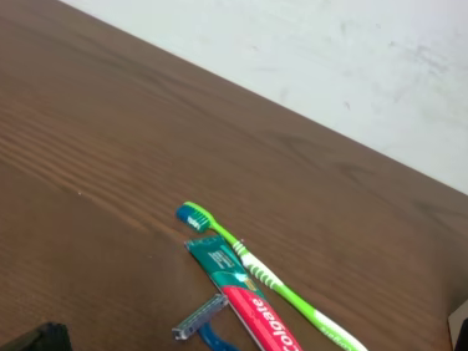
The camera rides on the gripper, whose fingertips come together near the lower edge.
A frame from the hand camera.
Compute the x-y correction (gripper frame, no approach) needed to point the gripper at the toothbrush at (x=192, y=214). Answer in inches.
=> 2 inches to the left, 3 inches down
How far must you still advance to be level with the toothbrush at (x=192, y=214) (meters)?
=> 0.22 meters
